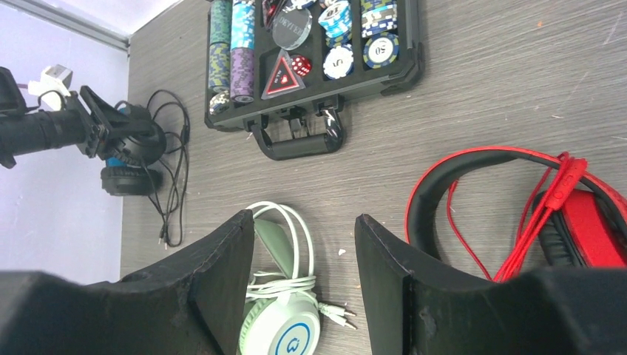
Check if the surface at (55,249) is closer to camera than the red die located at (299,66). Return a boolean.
false
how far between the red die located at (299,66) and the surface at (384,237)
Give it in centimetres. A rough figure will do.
34 centimetres
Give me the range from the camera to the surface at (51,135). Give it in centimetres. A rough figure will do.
48 centimetres
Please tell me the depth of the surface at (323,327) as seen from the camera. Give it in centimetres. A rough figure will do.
41 centimetres
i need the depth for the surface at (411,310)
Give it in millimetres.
68 millimetres
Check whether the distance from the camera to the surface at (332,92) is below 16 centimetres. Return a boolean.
false
